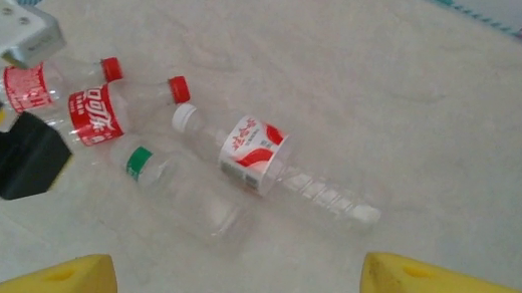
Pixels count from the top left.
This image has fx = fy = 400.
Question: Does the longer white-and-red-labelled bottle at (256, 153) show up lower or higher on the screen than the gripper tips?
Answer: higher

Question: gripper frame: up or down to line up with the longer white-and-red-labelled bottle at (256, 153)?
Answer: down

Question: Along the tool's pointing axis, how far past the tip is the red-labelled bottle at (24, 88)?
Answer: 13.8 inches

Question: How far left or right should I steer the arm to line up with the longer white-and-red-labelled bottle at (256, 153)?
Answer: right by 0.8 inches

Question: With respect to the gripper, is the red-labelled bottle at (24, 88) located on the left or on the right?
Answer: left

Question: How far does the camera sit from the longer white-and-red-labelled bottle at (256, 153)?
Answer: 14.3 inches

